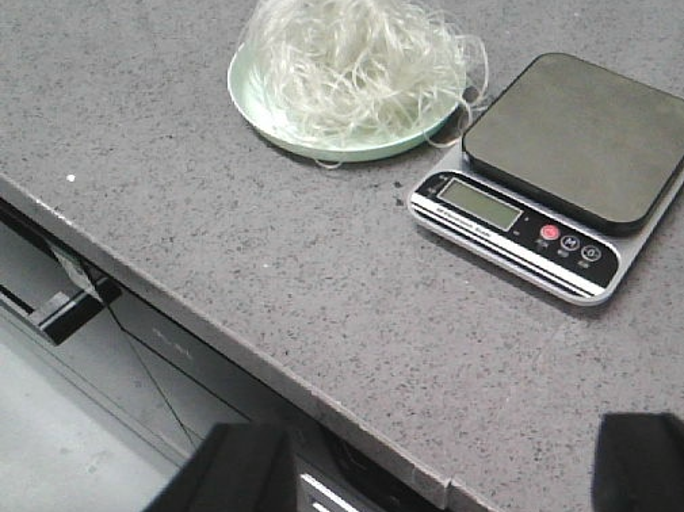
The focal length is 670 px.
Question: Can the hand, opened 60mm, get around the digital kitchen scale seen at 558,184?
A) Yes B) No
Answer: B

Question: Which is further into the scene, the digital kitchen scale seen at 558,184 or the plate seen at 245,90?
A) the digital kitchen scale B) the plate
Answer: B

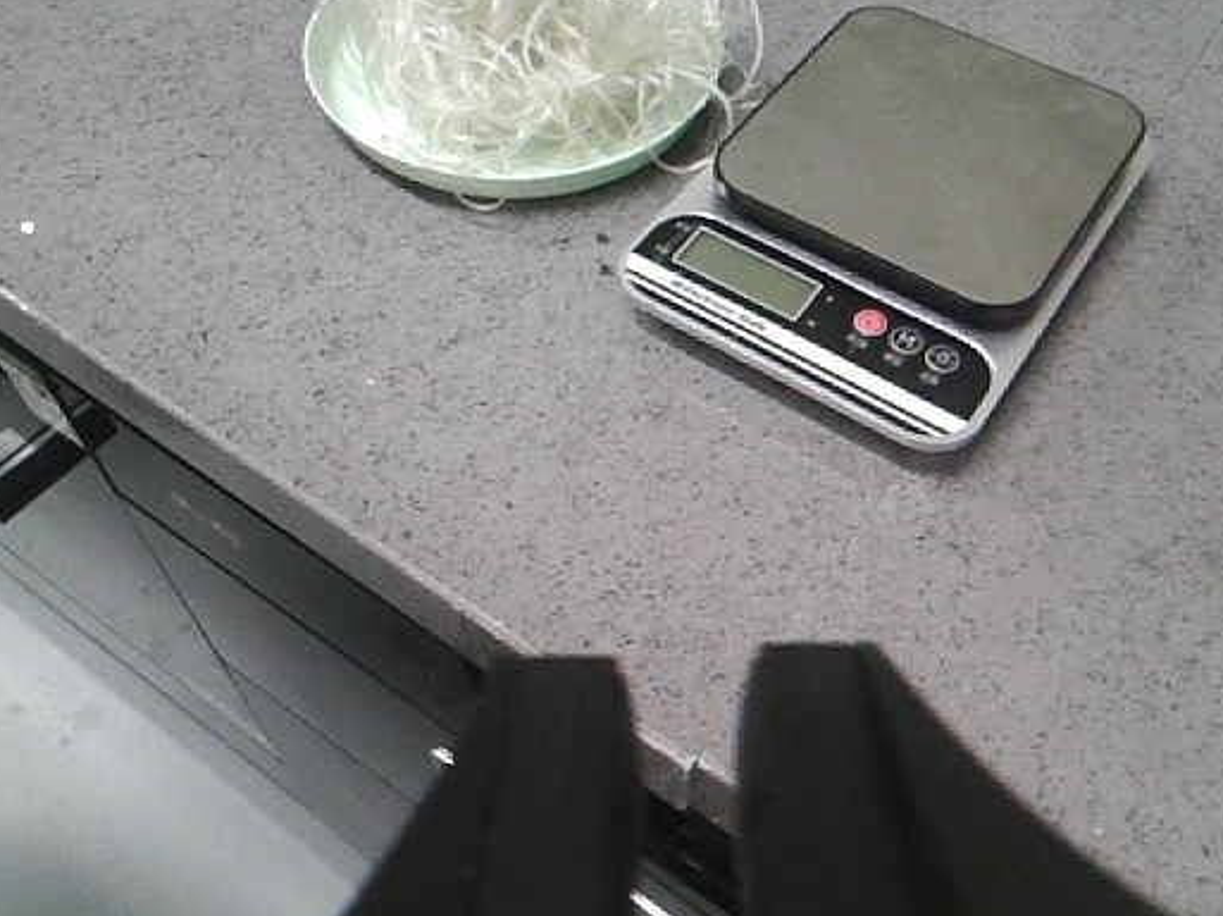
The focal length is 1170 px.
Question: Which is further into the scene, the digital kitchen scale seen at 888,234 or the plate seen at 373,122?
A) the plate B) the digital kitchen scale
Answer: A

